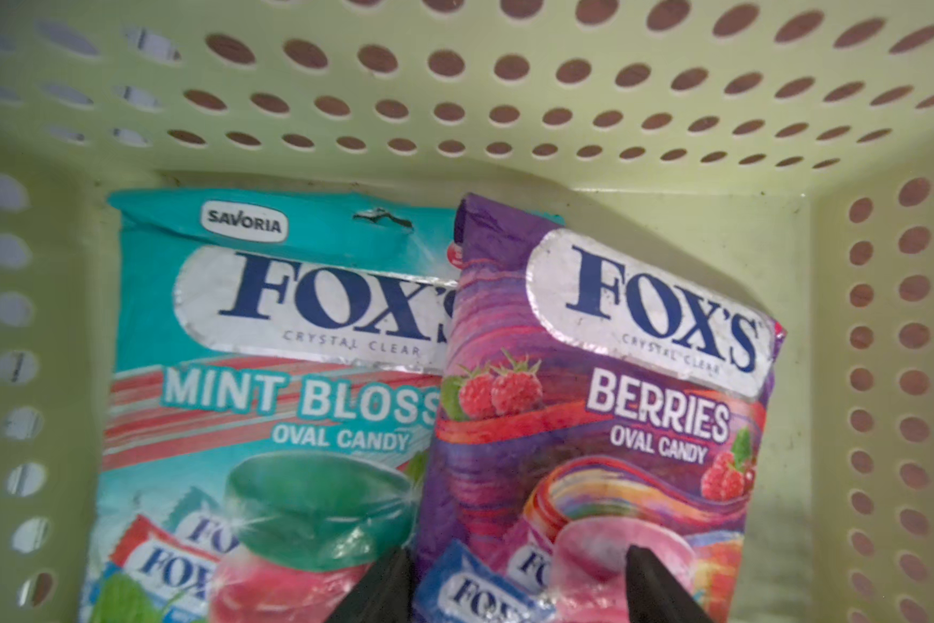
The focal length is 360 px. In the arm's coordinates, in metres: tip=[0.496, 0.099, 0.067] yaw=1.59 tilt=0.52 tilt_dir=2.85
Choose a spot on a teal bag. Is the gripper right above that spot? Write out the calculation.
Teal bag: at (278, 390)
Where the gripper would land: (514, 547)
Gap right in the image ≈ -0.063 m
Gap up in the image ≈ 0.038 m
Image right, in the arm's axes = (cos(yaw), sin(yaw)) = (cos(1.59), sin(1.59)) = (-0.019, 1.000)
Image up, in the arm's axes = (-sin(yaw), cos(yaw)) = (-1.000, -0.019)
Move = gap right * image right + gap up * image up = -0.063 * (-0.019, 1.000) + 0.038 * (-1.000, -0.019) = (-0.037, -0.064) m
New position = tip + move = (0.496, 0.099) + (-0.037, -0.064) = (0.459, 0.035) m
Distance to move = sqrt((-0.037)^2 + (-0.064)^2) = 0.074 m
Lined up (within 0.02 m)? 0.074 >= 0.02, so no
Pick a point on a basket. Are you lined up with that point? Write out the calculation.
Basket: at (556, 83)
Where the gripper would land: (514, 547)
Gap right in the image ≈ 0.008 m
Gap up in the image ≈ 0.107 m
Image right, in the arm's axes = (cos(yaw), sin(yaw)) = (cos(1.59), sin(1.59)) = (-0.019, 1.000)
Image up, in the arm's axes = (-sin(yaw), cos(yaw)) = (-1.000, -0.019)
Move = gap right * image right + gap up * image up = 0.008 * (-0.019, 1.000) + 0.107 * (-1.000, -0.019) = (-0.107, 0.006) m
New position = tip + move = (0.496, 0.099) + (-0.107, 0.006) = (0.389, 0.105) m
Distance to move = sqrt((-0.107)^2 + 0.006^2) = 0.107 m
Lined up (within 0.02 m)? 0.107 >= 0.02, so no
